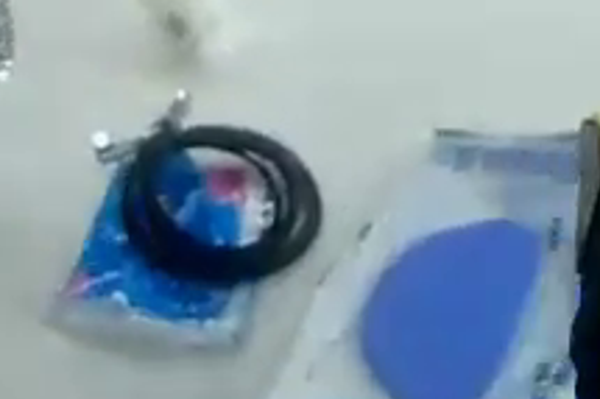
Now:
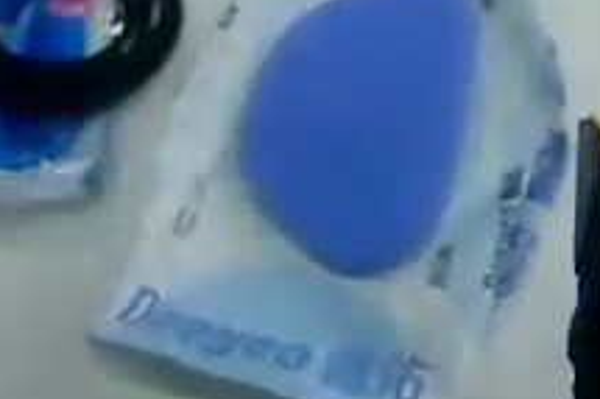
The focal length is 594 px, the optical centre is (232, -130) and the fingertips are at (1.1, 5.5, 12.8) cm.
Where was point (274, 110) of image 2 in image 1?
[390, 301]
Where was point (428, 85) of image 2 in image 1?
[501, 299]
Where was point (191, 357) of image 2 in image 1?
out of view
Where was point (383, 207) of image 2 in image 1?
[454, 375]
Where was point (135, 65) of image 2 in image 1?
[280, 253]
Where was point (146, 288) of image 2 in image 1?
out of view
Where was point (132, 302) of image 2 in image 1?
out of view
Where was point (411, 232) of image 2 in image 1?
[470, 393]
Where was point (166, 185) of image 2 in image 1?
[302, 346]
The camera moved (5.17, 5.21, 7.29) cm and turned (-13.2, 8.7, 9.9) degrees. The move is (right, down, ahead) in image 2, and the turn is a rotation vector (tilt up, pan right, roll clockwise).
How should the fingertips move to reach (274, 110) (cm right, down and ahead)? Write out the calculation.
Match in image 1: (390, 301)
Lens distortion: too large to triangulate
Depth ≈ 19.0 cm
Right of the camera ≈ 1.4 cm
Down from the camera ≈ 8.2 cm
From the fingertips = (right, down, depth) - fingertips = (1.4, 8.2, 19.0) - (1.1, 5.5, 12.8) = (0.3, 2.7, 6.2) cm
Is that point where the fingertips would close? no
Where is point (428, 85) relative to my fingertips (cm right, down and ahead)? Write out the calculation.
Match in image 1: (501, 299)
Lens distortion: too large to triangulate
Depth ≈ 17.7 cm
Right of the camera ≈ 6.4 cm
Down from the camera ≈ 7.0 cm
From the fingertips = (right, down, depth) - fingertips = (6.4, 7.0, 17.7) - (1.1, 5.5, 12.8) = (5.3, 1.5, 4.9) cm
Is that point where the fingertips would close? no
